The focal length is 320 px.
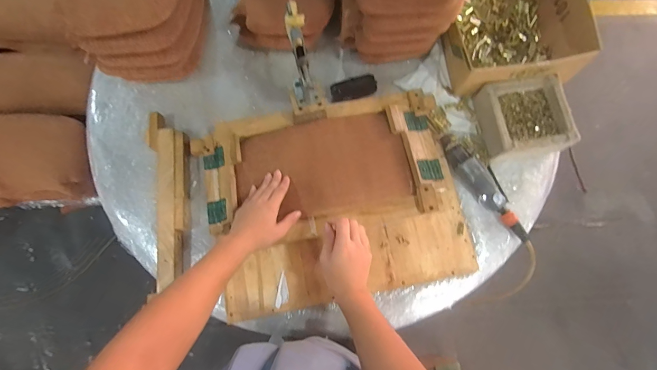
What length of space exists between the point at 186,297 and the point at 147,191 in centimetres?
40.5

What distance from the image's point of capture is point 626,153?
5.070 feet

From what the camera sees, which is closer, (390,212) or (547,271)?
(390,212)

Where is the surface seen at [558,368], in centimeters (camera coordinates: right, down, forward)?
(95.1, 75.7, 133.9)

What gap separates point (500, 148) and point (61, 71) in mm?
1497

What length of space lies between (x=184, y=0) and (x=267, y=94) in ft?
0.844

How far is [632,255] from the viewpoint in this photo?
5.045 feet

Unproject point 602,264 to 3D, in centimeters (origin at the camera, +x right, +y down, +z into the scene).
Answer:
(116.7, 33.6, 137.9)

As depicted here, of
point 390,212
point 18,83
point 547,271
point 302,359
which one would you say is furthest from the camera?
point 547,271

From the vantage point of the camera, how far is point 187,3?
2.108ft

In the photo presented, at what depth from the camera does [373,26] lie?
66.2 cm

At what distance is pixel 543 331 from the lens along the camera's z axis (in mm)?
1409

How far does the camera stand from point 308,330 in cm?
69.0

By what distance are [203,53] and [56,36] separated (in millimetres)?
781

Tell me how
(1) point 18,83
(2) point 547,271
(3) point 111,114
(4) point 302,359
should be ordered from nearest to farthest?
(4) point 302,359, (3) point 111,114, (1) point 18,83, (2) point 547,271

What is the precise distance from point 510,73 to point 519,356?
1334 mm

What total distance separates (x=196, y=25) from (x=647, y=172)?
1978mm

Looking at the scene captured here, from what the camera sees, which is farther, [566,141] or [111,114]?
[111,114]

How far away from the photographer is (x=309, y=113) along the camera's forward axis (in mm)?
679

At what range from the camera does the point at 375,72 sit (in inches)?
32.30

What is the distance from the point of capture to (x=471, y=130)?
777 mm

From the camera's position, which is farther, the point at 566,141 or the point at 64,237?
the point at 64,237

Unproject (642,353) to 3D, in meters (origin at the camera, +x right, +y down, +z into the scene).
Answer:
(1.278, 0.687, 1.317)
